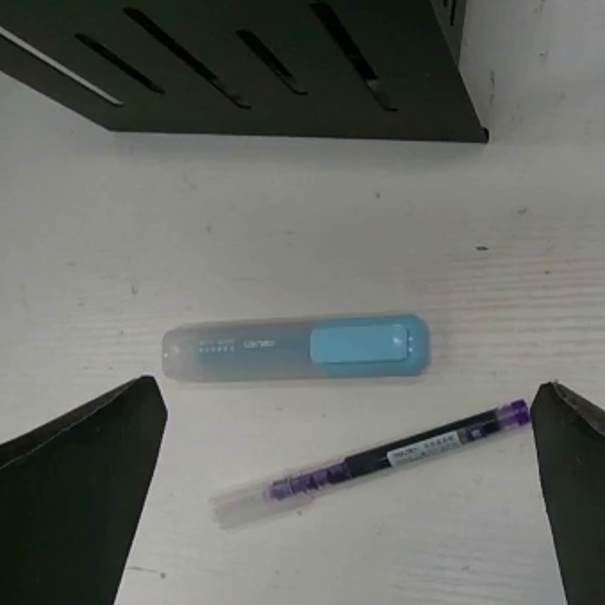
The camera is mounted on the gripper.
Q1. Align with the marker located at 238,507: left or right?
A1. left

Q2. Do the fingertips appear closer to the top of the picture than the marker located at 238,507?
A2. yes

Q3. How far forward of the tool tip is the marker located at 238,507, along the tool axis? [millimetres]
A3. 48 millimetres

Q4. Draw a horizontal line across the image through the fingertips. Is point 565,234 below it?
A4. no

